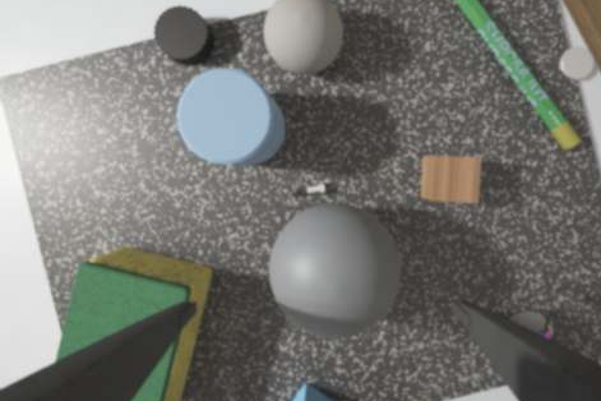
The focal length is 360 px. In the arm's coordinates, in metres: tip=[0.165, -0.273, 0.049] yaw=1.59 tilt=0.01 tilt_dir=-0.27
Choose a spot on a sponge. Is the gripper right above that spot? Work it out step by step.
Sponge: at (129, 299)
Spot straight below the gripper: (325, 266)
Error right in the image: about -0.097 m
Error up in the image: about -0.006 m
Image right, in the arm's axes = (cos(yaw), sin(yaw)) = (cos(1.59), sin(1.59)) = (-0.019, 1.000)
Image up, in the arm's axes = (-sin(yaw), cos(yaw)) = (-1.000, -0.019)
Move = error right * image right + error up * image up = -0.097 * (-0.019, 1.000) + (-0.006) * (-1.000, -0.019) = (0.008, -0.097) m
Goal = tip + move = (0.165, -0.273) + (0.008, -0.097) = (0.173, -0.370) m
Distance to move = sqrt(0.008^2 + (-0.097)^2) = 0.097 m
Lined up (within 0.02 m)? 0.097 >= 0.02, so no
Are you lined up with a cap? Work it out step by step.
Cap: at (184, 36)
Spot straight below the gripper: (325, 266)
Error right in the image: about -0.079 m
Error up in the image: about 0.135 m
Image right, in the arm's axes = (cos(yaw), sin(yaw)) = (cos(1.59), sin(1.59)) = (-0.019, 1.000)
Image up, in the arm's axes = (-sin(yaw), cos(yaw)) = (-1.000, -0.019)
Move = error right * image right + error up * image up = -0.079 * (-0.019, 1.000) + 0.135 * (-1.000, -0.019) = (-0.133, -0.082) m
Goal = tip + move = (0.165, -0.273) + (-0.133, -0.082) = (0.032, -0.355) m
Distance to move = sqrt((-0.133)^2 + (-0.082)^2) = 0.156 m
Lined up (within 0.02 m)? 0.156 >= 0.02, so no
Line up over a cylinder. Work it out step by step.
Cylinder: at (230, 118)
Spot straight below the gripper: (325, 266)
Error right in the image: about -0.043 m
Error up in the image: about 0.083 m
Image right, in the arm's axes = (cos(yaw), sin(yaw)) = (cos(1.59), sin(1.59)) = (-0.019, 1.000)
Image up, in the arm's axes = (-sin(yaw), cos(yaw)) = (-1.000, -0.019)
Move = error right * image right + error up * image up = -0.043 * (-0.019, 1.000) + 0.083 * (-1.000, -0.019) = (-0.082, -0.045) m
Goal = tip + move = (0.165, -0.273) + (-0.082, -0.045) = (0.083, -0.318) m
Distance to move = sqrt((-0.082)^2 + (-0.045)^2) = 0.094 m
Lined up before moving (within 0.02 m)? 0.094 >= 0.02, so no
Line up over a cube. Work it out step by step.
Cube: at (451, 179)
Spot straight below the gripper: (325, 266)
Error right in the image: about 0.068 m
Error up in the image: about 0.054 m
Image right, in the arm's axes = (cos(yaw), sin(yaw)) = (cos(1.59), sin(1.59)) = (-0.019, 1.000)
Image up, in the arm's axes = (-sin(yaw), cos(yaw)) = (-1.000, -0.019)
Move = error right * image right + error up * image up = 0.068 * (-0.019, 1.000) + 0.054 * (-1.000, -0.019) = (-0.055, 0.067) m
Goal = tip + move = (0.165, -0.273) + (-0.055, 0.067) = (0.110, -0.206) m
Distance to move = sqrt((-0.055)^2 + 0.067^2) = 0.087 m
Lined up before moving (within 0.02 m)? 0.087 >= 0.02, so no
